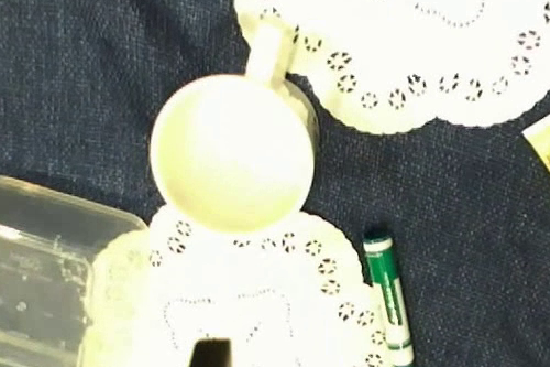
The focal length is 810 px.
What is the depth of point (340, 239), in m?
0.556
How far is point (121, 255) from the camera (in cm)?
59.5
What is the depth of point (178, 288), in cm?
59.4
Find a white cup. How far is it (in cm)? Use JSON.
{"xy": [233, 125], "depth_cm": 45.4}
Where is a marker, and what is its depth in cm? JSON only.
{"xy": [375, 240], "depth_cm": 54.2}
